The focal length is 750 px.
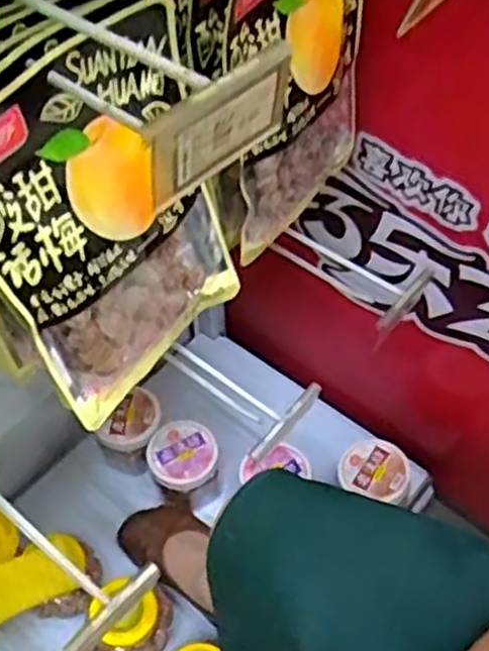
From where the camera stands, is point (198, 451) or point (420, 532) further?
point (198, 451)

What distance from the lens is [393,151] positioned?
72.3cm

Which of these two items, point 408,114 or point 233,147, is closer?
point 233,147

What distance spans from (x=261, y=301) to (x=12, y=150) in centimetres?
77.6

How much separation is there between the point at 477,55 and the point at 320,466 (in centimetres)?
62.4

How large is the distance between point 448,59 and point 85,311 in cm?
37.5

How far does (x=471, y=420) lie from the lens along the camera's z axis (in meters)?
0.953

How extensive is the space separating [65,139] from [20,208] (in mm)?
45

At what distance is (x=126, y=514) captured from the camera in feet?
3.355

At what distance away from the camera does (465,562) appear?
0.434m

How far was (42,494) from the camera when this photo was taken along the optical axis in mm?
985

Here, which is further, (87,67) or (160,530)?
(160,530)

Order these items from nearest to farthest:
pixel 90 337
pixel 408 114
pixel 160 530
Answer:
pixel 90 337, pixel 408 114, pixel 160 530

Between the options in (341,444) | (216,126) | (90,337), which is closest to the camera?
(216,126)

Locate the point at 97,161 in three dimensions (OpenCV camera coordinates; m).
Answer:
(-0.084, -0.093, 0.442)

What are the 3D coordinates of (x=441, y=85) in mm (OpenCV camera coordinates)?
(169, -206, 654)

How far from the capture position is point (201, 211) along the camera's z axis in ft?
1.797

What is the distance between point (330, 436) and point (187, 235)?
2.022 feet

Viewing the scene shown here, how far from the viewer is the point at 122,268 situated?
0.482 metres

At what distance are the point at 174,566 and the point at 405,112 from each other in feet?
1.886

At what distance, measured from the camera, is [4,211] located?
409 mm

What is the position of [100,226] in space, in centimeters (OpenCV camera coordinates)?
(-8.5, -5.8, 45.5)

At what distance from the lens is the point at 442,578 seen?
0.428 m
